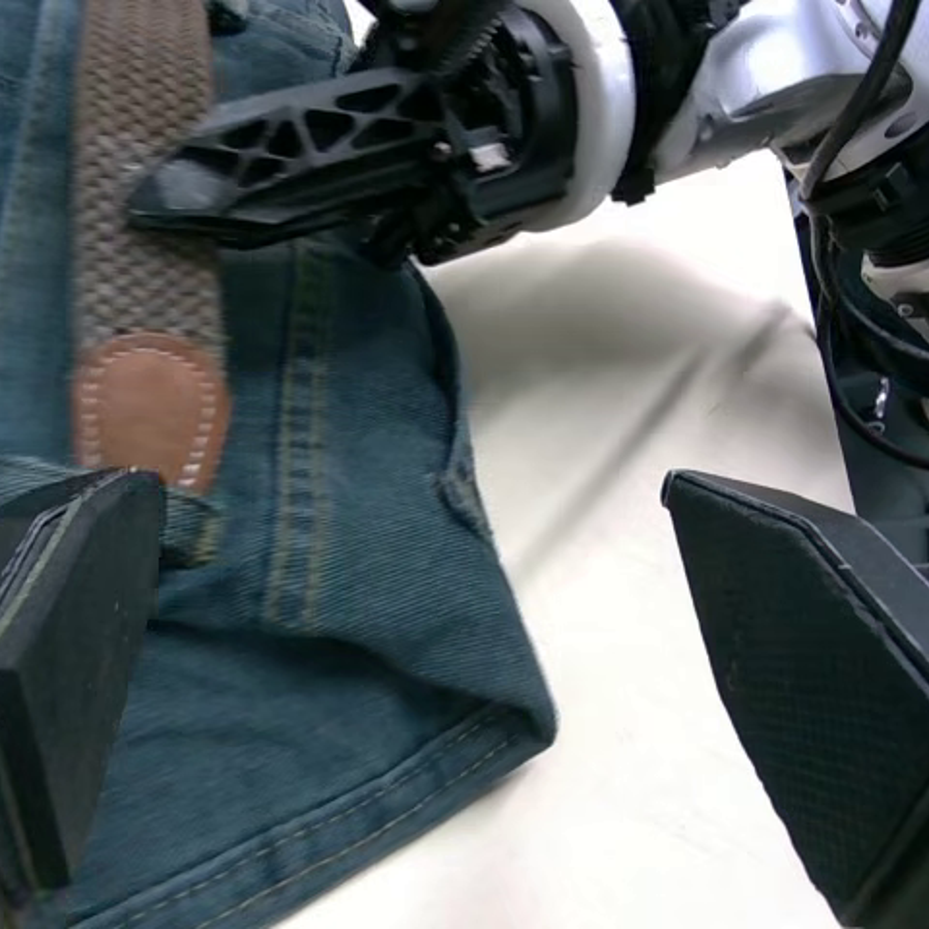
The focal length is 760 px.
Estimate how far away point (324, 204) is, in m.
0.17
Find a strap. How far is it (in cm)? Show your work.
Position in the image: (149, 329)
Edge pixels: (76, 245), (211, 245)
Apparent size = 211 - 76 = 135 px
True size: about 3.0 cm
Distance = focal length * true size / apparent size = 760 * 3.0 / 135 = 16.9 cm
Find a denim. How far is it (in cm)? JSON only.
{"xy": [339, 686], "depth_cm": 18.6}
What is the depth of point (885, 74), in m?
0.19
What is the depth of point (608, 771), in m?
0.21
